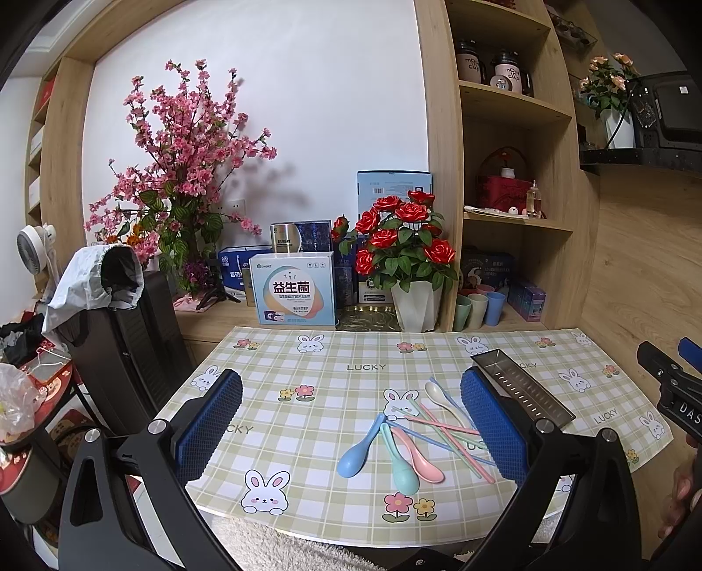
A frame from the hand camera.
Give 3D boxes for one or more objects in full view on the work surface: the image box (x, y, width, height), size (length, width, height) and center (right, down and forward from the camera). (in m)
1. plastic spoon: [337, 413, 49, 65]; [0.142, 0.032, 0.018]; [0.027, 0.268, 0.397] m

